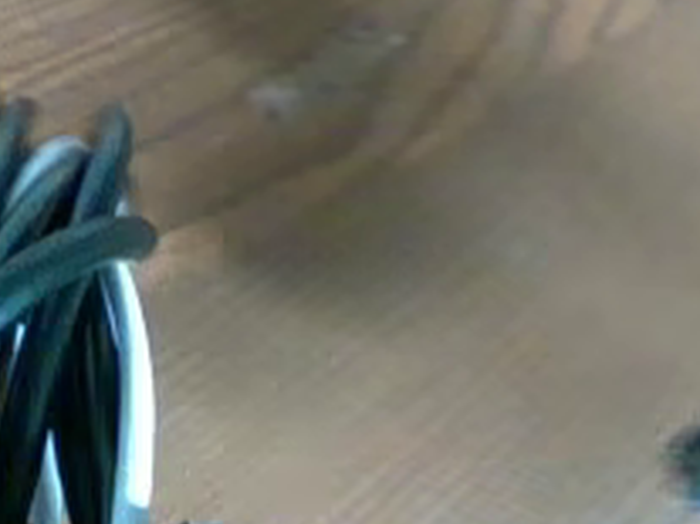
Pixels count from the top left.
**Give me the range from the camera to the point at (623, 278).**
46.3 centimetres

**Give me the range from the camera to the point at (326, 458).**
34.9 centimetres

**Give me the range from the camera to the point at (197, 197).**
35.3 centimetres

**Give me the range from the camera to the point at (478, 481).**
38.3 centimetres

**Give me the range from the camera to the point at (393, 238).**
39.8 centimetres

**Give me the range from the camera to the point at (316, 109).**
39.7 centimetres

